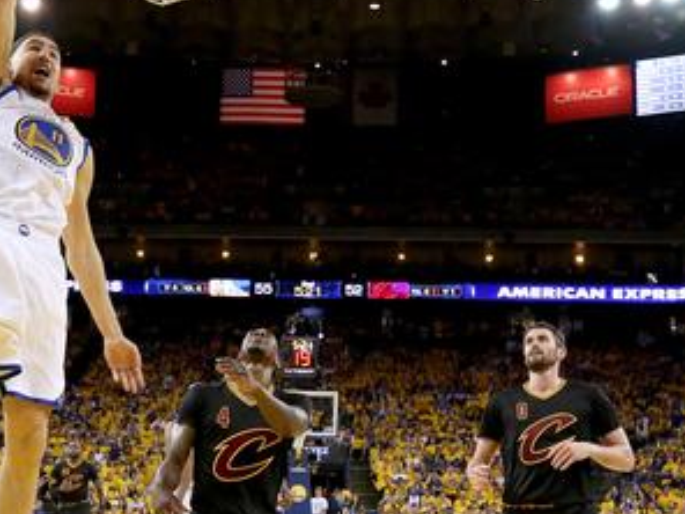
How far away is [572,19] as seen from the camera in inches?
1311

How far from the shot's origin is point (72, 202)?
4822 millimetres

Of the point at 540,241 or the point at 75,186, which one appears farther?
the point at 540,241

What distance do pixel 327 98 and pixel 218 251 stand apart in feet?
19.9

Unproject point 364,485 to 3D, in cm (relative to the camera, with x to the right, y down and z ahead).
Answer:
(52, 547, 2984)

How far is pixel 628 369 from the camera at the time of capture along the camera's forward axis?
116 feet

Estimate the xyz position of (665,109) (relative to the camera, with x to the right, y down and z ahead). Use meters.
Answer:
(8.87, -4.04, 34.18)

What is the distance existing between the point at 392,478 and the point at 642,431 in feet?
22.4

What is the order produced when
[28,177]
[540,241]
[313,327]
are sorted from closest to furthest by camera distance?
1. [28,177]
2. [313,327]
3. [540,241]

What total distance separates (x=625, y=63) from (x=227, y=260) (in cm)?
1288

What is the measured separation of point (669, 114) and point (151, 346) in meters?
16.7

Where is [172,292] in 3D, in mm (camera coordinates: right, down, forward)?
(-4954, 1043, 36040)

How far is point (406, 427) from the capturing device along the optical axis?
32041 millimetres

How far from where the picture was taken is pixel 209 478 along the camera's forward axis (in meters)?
5.11

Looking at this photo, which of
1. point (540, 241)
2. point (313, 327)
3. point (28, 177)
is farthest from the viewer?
point (540, 241)

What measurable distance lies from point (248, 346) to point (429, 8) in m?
29.1

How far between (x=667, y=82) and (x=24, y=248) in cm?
3199

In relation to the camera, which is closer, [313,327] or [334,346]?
[313,327]

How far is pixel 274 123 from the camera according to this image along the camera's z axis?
36.5 m

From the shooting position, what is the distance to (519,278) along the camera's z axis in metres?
36.3

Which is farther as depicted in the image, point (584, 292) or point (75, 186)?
point (584, 292)

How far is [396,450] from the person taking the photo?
30.2 meters

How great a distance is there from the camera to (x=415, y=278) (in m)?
36.4
